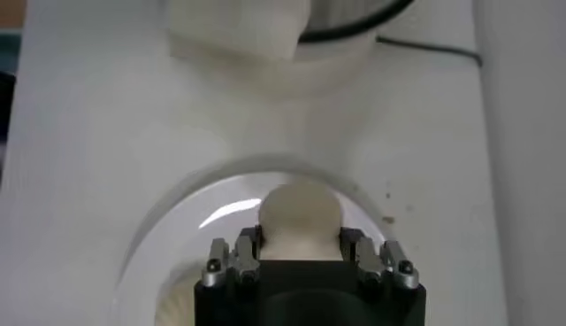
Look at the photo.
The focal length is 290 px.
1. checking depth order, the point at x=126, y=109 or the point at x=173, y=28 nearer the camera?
The point at x=173, y=28.
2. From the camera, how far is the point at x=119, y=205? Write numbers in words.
Thirty-three centimetres.
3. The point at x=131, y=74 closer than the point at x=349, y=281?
No.
